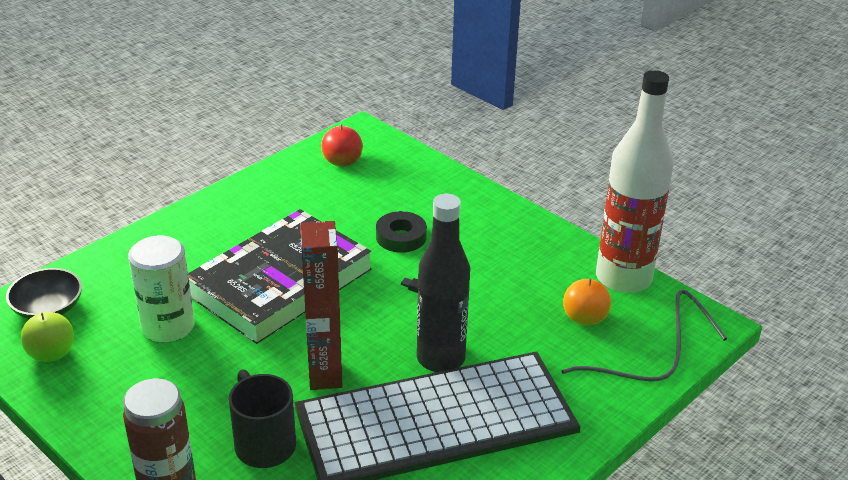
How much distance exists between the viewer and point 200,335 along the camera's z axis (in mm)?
1402

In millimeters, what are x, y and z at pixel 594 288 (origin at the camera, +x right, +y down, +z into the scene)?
(212, 60, 1404)

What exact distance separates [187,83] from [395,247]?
1.854 m

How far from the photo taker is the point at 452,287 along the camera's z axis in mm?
1279

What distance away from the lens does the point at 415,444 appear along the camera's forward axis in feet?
4.075

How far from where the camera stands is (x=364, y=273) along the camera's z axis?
4.936ft

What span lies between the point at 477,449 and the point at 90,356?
48.9 centimetres

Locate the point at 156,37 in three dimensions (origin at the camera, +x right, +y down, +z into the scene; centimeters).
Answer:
(-81.6, -61.8, 344.0)

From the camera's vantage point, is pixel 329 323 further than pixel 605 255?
No

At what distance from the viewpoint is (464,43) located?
3.123 metres

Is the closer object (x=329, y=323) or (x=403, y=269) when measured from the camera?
(x=329, y=323)

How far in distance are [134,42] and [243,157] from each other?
74.7 cm

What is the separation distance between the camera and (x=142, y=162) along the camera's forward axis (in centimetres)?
289.1

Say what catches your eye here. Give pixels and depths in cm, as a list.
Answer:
- book (267,278): 144.4 cm

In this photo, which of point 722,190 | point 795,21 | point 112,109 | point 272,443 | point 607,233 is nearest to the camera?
point 272,443

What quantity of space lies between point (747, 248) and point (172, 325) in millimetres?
1665

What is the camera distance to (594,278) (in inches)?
59.31

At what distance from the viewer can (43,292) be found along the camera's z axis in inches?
57.31
